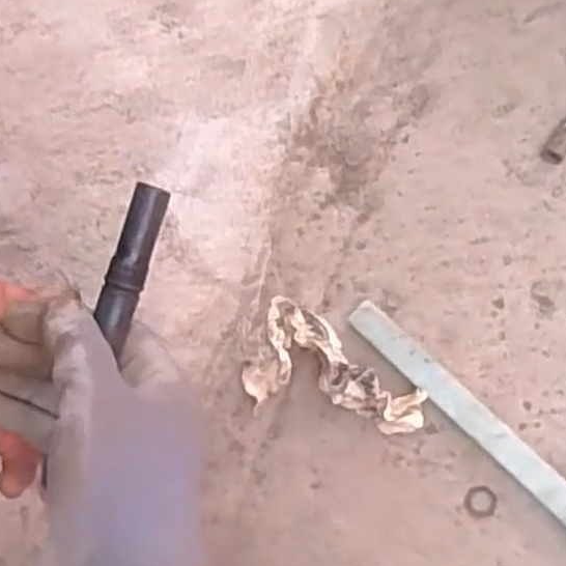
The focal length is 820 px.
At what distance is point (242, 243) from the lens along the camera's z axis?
73.2 centimetres

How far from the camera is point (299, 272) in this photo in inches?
28.82

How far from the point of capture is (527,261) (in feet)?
2.386

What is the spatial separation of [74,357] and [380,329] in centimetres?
39.1

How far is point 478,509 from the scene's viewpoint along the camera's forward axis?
0.643m

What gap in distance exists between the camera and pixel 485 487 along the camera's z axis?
0.648 m

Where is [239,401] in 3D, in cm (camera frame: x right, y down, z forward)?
(-3.6, 10.3, 68.9)

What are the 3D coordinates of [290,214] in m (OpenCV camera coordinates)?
(0.008, -0.059, 0.750)

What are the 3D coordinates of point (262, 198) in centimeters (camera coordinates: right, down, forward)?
(-1.7, -7.3, 75.1)

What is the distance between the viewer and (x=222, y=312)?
706 millimetres

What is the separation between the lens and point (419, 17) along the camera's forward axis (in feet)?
2.761

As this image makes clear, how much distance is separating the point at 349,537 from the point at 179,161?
1.154ft

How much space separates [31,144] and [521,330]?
17.40 inches

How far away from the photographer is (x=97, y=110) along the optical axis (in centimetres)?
73.1

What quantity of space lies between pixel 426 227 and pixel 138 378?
0.443 m

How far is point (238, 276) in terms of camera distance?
2.372ft
